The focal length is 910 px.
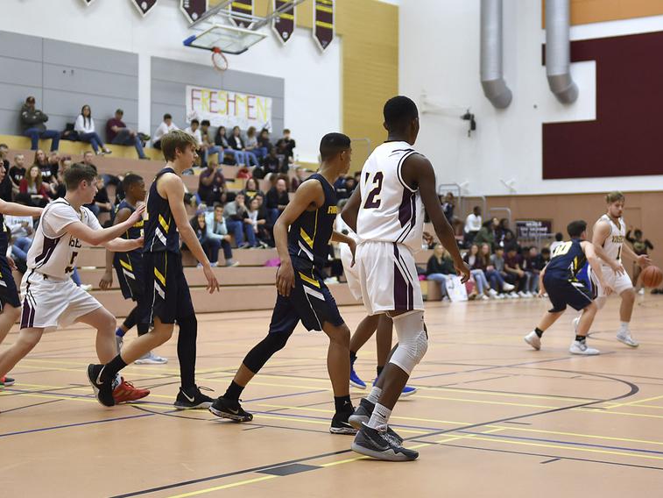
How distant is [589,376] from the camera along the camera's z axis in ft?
27.5

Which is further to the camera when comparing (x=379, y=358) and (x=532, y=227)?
(x=532, y=227)

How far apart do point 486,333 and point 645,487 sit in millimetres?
9289

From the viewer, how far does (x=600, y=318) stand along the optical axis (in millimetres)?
16894

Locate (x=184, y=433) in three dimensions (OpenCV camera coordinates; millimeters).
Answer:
(-893, 1119, 5550)

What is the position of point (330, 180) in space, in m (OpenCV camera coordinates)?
(-0.01, -0.44, 5.86)

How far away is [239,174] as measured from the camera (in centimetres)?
2431

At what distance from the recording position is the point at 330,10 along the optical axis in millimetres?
30127

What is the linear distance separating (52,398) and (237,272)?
12544mm

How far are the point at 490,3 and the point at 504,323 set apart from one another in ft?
56.3

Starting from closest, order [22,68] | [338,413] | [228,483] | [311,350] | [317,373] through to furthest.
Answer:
[228,483], [338,413], [317,373], [311,350], [22,68]

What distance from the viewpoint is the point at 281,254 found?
220 inches

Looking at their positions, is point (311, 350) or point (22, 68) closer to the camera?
point (311, 350)

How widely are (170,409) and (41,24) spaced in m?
18.5

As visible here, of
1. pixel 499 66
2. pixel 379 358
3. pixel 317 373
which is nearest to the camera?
pixel 379 358

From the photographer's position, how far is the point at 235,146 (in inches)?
1014

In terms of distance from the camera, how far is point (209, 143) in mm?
25058

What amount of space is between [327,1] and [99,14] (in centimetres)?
878

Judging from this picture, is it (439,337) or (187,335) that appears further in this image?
(439,337)

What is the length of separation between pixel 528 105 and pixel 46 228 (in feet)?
86.4

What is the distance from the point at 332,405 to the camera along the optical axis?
6641mm

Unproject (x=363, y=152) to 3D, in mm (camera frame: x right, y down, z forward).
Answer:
(1066, -3270, 30833)

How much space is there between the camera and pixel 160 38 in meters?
25.4
